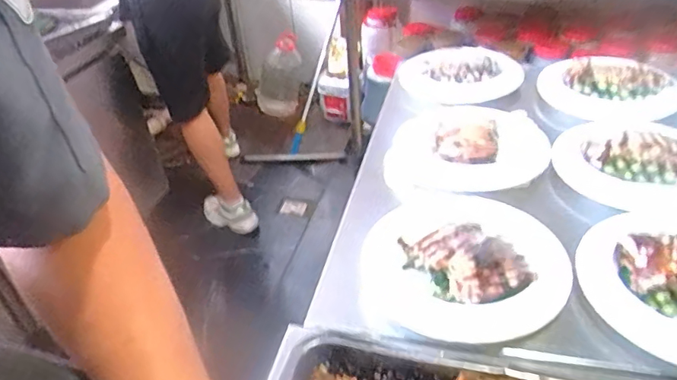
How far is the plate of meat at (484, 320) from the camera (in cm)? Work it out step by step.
Endpoints: (361, 272), (573, 272)
Real size ≈ 25.7 cm
Size in the image = 573 − 361 = 212 px
Focal length ≈ 520 px
Depth = focal length × real size ÷ size in the image = 520 × 25.7 ÷ 212 = 63.0 cm
